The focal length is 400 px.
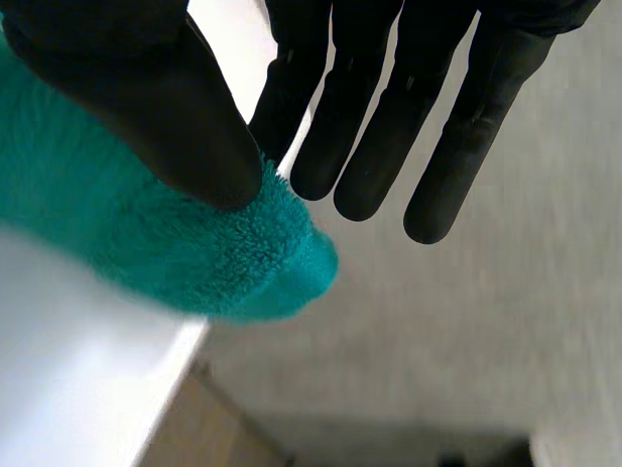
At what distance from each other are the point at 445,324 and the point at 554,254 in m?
0.267

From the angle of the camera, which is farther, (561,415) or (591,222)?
(561,415)

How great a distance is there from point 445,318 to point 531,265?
0.690ft

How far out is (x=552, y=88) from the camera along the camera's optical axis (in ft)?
1.891

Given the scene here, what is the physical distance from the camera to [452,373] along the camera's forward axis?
0.963 metres

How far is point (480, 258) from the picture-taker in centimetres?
76.3

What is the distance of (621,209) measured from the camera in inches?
25.88

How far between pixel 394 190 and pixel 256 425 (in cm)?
98.2

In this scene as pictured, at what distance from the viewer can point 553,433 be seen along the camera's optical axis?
1013 mm

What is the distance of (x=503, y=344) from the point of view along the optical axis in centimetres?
87.6

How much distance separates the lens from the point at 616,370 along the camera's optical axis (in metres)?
0.854

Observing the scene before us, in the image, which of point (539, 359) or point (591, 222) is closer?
point (591, 222)

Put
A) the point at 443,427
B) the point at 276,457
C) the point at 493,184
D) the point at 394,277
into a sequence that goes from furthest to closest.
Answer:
the point at 276,457 → the point at 443,427 → the point at 394,277 → the point at 493,184

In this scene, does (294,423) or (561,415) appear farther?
(294,423)

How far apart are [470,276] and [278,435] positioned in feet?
2.898

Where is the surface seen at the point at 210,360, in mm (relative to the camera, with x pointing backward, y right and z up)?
(-1136, -289, -364)

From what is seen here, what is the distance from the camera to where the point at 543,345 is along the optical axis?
2.804 feet

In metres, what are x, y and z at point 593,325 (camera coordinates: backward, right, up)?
(-0.800, 0.569, -0.185)

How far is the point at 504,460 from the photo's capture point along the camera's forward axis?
111.8cm

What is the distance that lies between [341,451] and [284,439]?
18.9 centimetres

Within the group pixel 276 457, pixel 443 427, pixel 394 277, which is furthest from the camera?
pixel 276 457

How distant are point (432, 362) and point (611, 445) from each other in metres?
0.507

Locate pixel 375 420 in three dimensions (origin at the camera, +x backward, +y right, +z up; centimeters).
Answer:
(-113.9, 18.5, -53.5)
